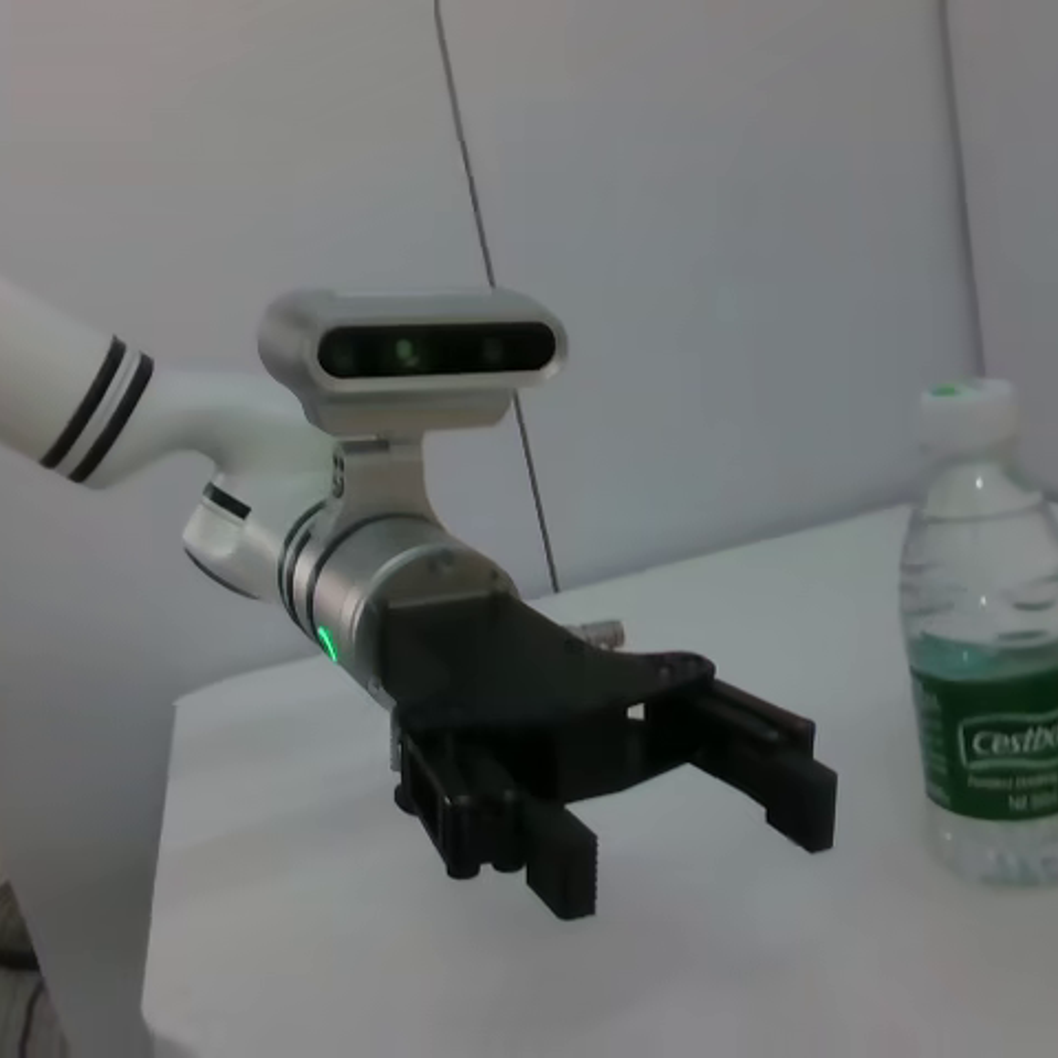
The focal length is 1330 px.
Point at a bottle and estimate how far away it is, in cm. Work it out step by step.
Location: (997, 662)
Edge pixels: (961, 381), (1024, 884)
Size in the image = sqrt((1024 - 961)^2 + (884 - 381)^2) = 507 px
True size: about 17.4 cm
Depth = focal length * true size / size in the image = 1330 * 17.4 / 507 = 45.6 cm
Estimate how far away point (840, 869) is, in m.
0.504
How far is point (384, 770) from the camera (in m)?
0.678
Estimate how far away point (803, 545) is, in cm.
93.1
